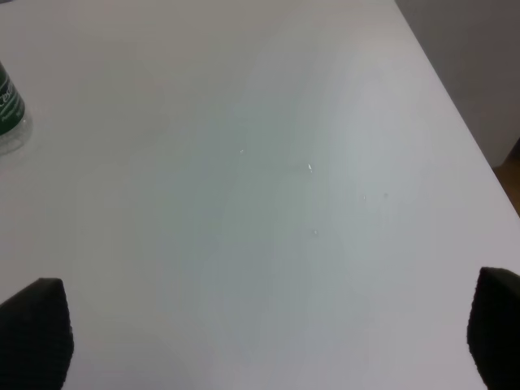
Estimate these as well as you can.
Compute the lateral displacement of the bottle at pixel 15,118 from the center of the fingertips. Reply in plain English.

Just about 224 mm left.

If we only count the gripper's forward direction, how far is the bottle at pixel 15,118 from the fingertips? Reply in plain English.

Approx. 345 mm.

